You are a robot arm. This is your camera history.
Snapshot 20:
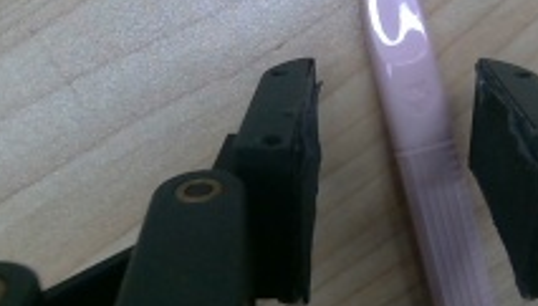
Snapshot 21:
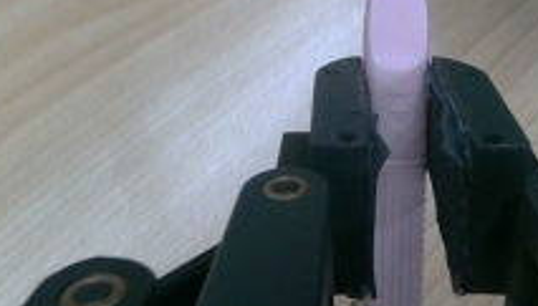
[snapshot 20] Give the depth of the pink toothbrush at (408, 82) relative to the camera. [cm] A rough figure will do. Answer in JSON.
{"estimate_cm": 11}
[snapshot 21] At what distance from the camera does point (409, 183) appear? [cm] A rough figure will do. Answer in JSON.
{"estimate_cm": 9}
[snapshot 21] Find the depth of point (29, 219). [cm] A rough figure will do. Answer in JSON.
{"estimate_cm": 20}
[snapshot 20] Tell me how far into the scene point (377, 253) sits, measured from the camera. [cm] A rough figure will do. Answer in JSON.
{"estimate_cm": 12}
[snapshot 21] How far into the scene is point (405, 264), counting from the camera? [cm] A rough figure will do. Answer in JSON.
{"estimate_cm": 10}
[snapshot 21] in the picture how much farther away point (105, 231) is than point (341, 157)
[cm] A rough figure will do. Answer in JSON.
{"estimate_cm": 12}
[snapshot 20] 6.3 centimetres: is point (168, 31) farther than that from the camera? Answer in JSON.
{"estimate": true}
